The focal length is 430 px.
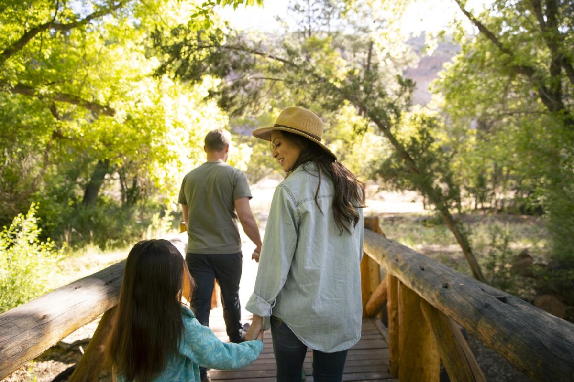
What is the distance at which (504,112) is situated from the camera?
36.3 feet

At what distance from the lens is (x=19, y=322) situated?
1828mm

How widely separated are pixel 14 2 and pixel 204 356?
7921 mm

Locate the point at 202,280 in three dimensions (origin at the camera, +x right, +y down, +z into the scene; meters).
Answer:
(-0.63, 0.66, 3.17)

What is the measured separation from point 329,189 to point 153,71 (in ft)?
24.4

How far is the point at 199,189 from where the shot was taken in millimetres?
3213

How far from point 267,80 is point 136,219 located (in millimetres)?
8842

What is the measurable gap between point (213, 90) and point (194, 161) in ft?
8.19

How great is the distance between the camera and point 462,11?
8.00 m

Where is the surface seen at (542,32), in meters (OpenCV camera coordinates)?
(4.44, -2.76, 7.46)

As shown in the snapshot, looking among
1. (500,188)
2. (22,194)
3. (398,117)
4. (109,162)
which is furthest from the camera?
(500,188)

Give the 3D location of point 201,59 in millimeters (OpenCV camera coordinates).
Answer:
(-1514, -2316, 7562)

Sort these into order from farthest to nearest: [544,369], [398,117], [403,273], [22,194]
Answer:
[22,194]
[398,117]
[403,273]
[544,369]

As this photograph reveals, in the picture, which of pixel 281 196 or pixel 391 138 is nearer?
pixel 281 196

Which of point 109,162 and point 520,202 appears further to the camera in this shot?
point 109,162

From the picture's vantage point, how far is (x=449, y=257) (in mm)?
13078

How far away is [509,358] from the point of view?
159 centimetres

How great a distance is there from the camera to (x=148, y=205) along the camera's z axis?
17875 mm

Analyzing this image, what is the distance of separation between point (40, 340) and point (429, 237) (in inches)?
605

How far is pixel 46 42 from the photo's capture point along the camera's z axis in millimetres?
8766

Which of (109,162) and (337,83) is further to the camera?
(109,162)

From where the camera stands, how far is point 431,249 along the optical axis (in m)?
14.1

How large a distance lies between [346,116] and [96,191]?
9372mm
